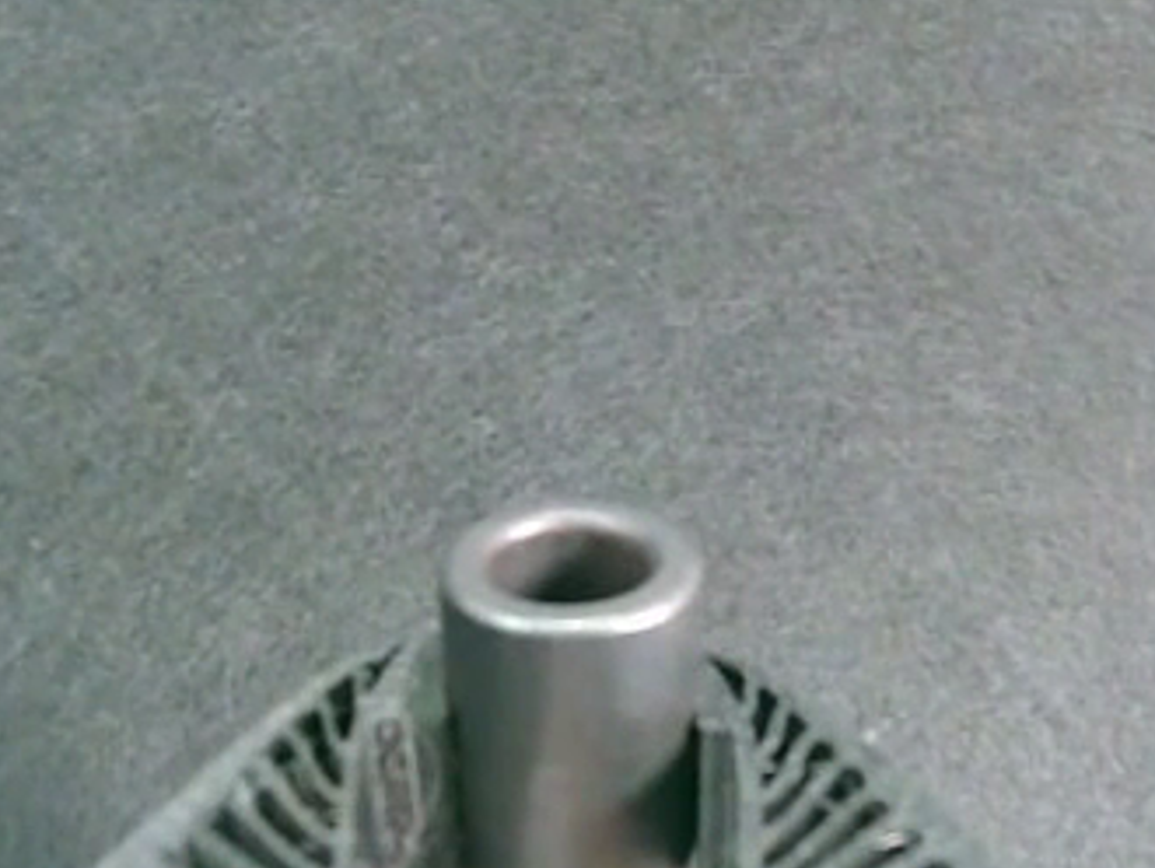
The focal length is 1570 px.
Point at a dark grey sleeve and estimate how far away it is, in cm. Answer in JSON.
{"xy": [572, 733], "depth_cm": 11.7}
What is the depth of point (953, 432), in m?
0.223
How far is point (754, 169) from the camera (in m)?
0.226
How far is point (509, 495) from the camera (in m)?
0.197
